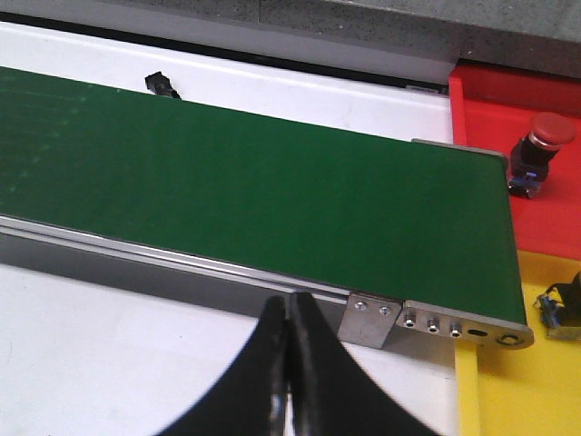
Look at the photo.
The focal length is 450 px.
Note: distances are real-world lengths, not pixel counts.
<question>How far is the spot at (363, 174) located from the spot at (428, 73)? Roughly is fine.</question>
<answer>approximately 23 centimeters</answer>
<question>depth of the spot at (346, 316)
Roughly is fine.</question>
<answer>approximately 30 centimeters</answer>
<question>Farther one, the spot at (553, 401) or the spot at (72, 33)?</question>
<answer>the spot at (72, 33)</answer>
<question>distance camera the spot at (375, 252)
Roughly is fine.</question>
<answer>approximately 30 centimeters</answer>
<question>What's the z-distance of the spot at (428, 73) from the camera? Roughly is fine.</question>
<answer>approximately 51 centimeters</answer>
<question>depth from camera for the spot at (363, 174)
Roughly is fine.</question>
<answer>approximately 34 centimeters</answer>
<question>I'd like the distance from the camera to the spot at (402, 41). Roughly is fine.</question>
<answer>approximately 47 centimeters</answer>
<question>Determine the distance from the spot at (553, 401) to the spot at (346, 316). Roughly is fine.</question>
<answer>approximately 15 centimeters</answer>
